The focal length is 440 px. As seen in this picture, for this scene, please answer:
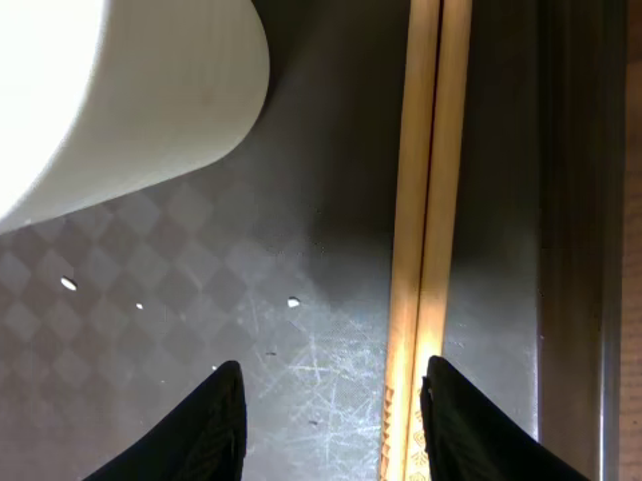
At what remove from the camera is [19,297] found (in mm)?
155

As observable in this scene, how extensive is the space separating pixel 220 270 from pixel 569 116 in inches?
4.29

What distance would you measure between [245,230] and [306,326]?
3.5 cm

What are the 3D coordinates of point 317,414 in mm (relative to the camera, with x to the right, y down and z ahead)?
(-1, 56, 139)

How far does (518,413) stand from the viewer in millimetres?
127

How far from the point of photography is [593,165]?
0.114 m

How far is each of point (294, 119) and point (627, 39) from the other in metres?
0.088

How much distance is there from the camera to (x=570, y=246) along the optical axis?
0.386 ft

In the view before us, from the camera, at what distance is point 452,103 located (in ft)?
0.371

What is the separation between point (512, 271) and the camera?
0.395 ft

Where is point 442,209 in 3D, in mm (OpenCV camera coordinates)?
(33, -9, 117)

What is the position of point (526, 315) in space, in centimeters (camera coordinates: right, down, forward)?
(5.8, 2.1, 12.2)

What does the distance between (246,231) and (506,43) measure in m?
0.089

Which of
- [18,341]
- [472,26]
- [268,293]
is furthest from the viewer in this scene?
[18,341]

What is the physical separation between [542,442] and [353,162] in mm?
99

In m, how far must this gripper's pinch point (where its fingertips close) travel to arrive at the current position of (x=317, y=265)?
0.045

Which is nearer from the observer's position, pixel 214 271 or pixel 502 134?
pixel 502 134

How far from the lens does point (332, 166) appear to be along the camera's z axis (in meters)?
0.125

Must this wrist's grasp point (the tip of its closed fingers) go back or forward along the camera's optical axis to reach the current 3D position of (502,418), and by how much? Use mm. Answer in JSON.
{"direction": "back", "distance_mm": 28}

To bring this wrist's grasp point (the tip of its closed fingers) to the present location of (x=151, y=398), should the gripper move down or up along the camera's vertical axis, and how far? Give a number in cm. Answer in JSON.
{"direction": "down", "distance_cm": 2.0}

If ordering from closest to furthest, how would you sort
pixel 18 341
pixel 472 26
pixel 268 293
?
1. pixel 472 26
2. pixel 268 293
3. pixel 18 341

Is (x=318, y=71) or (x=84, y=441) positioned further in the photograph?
(x=84, y=441)

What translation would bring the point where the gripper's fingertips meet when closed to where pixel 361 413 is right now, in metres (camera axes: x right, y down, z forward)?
(0.012, 0.020, 0.041)

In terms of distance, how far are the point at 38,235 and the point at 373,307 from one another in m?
0.117

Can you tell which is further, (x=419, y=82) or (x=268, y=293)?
(x=268, y=293)

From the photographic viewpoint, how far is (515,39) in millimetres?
112

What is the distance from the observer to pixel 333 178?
0.412 ft
